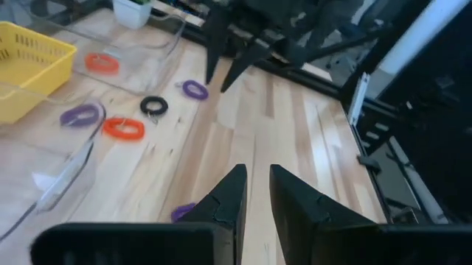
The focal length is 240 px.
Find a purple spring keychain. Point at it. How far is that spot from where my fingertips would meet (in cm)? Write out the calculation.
Where the fingertips would meet: pixel (259, 176), depth: about 11.0 cm
Purple spring keychain: pixel (200, 96), depth: about 51.1 cm
Forward = object depth - fingertip depth = 51.1 - 11.0 = 40.1 cm
Right of the fingertips: about -8.8 cm
Down from the fingertips: about -10.2 cm
Total distance = sqrt(forward^2 + right^2 + down^2) = sqrt(40.1^2 + (-8.8)^2 + (-10.2)^2) = 42.3 cm
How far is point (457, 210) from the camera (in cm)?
172.1
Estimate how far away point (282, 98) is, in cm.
63.8
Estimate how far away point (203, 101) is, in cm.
50.8
